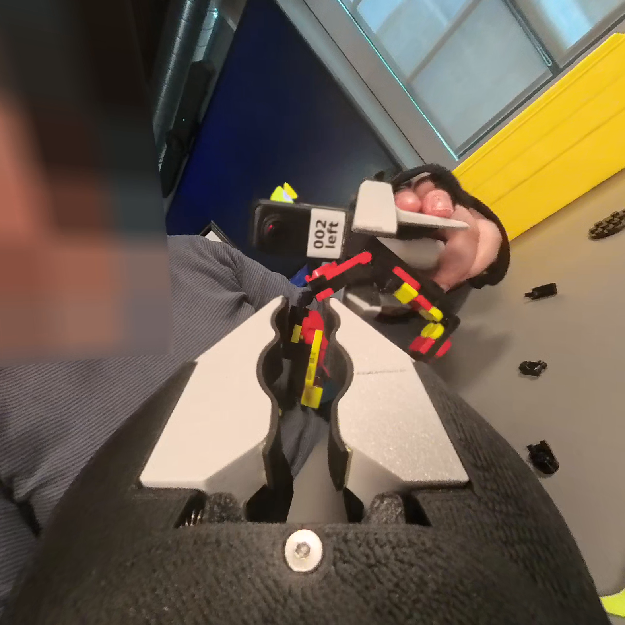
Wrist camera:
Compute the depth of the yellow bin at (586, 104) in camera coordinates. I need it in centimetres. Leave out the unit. 31.7
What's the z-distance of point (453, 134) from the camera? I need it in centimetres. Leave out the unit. 260.3
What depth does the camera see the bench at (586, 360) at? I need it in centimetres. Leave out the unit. 16.7
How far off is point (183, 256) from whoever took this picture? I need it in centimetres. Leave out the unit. 41.6
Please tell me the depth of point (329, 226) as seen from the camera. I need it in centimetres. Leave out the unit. 27.4
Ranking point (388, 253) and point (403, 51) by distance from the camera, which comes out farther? point (403, 51)
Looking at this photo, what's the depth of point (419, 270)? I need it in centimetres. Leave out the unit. 22.4
